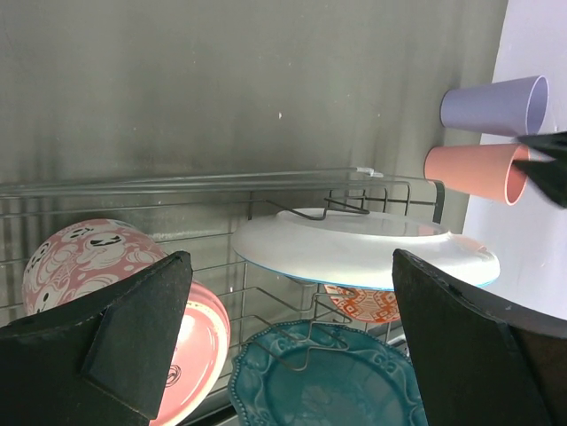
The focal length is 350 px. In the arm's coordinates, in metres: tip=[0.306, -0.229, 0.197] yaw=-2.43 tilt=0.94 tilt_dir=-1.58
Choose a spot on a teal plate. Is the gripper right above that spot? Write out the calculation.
Teal plate: pixel (361, 385)
Going straight down, the gripper lands at: (143, 202)
Offset right in the picture ≈ 0.156 m
Offset up in the picture ≈ -0.189 m
Picture right, in the arm's axes = (cos(yaw), sin(yaw)) = (cos(-2.43), sin(-2.43)) = (-0.757, -0.653)
Picture up, in the arm's axes = (-sin(yaw), cos(yaw)) = (0.653, -0.757)
Move = offset right × picture right + offset up × picture up = 0.156 × (-0.757, -0.653) + (-0.189) × (0.653, -0.757) = (-0.242, 0.041) m
Goal = tip + move = (0.306, -0.229) + (-0.242, 0.041) = (0.064, -0.188) m
Distance to move = √((-0.242)² + 0.041²) = 0.245 m
Lined up (within 0.02 m)? 0.245 ≥ 0.02, so no
